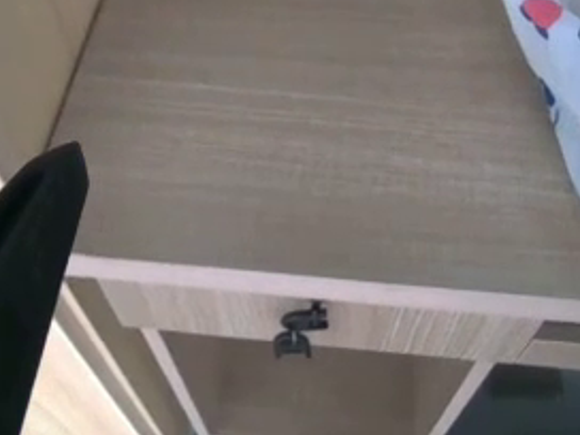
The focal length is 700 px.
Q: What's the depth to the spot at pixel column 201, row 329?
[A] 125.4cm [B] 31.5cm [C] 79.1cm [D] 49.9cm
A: D
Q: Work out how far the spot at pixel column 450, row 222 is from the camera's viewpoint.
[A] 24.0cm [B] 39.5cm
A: B
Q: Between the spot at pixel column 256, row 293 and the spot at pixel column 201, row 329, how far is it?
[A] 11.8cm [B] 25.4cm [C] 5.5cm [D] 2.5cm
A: A
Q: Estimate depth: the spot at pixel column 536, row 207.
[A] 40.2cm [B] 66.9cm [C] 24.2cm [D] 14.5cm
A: A
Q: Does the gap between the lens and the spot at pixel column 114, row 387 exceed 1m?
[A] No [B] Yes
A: A
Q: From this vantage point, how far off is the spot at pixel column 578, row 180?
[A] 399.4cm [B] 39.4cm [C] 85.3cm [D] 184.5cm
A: B
